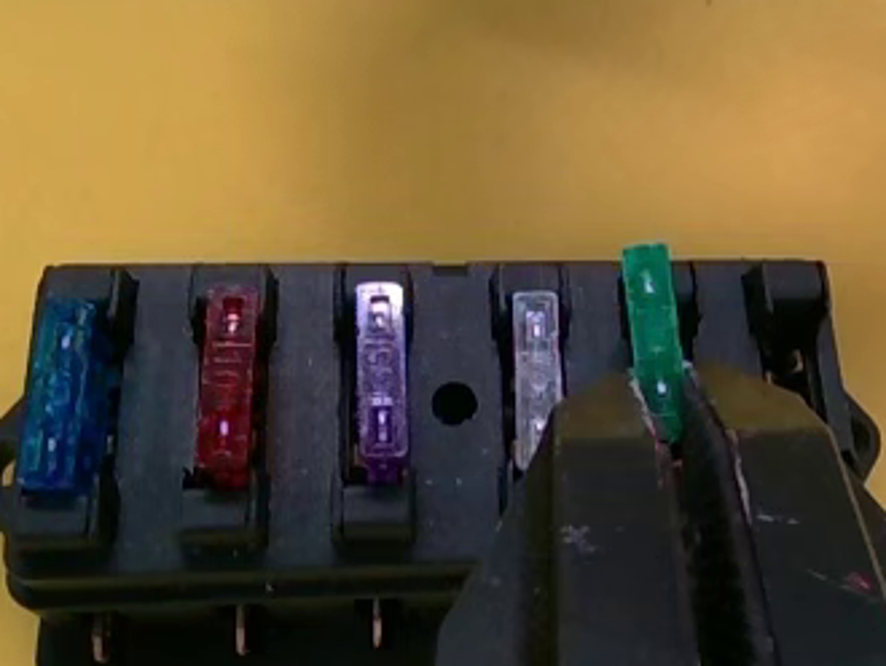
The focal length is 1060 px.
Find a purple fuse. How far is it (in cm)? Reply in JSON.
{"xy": [382, 379], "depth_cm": 11.0}
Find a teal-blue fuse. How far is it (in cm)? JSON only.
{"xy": [63, 396], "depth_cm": 10.8}
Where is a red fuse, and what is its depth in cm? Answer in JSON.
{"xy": [229, 390], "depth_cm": 10.8}
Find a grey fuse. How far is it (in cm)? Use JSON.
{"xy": [535, 379], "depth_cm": 11.5}
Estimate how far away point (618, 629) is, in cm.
6.2
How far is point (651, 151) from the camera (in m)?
0.161
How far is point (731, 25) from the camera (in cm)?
17.3
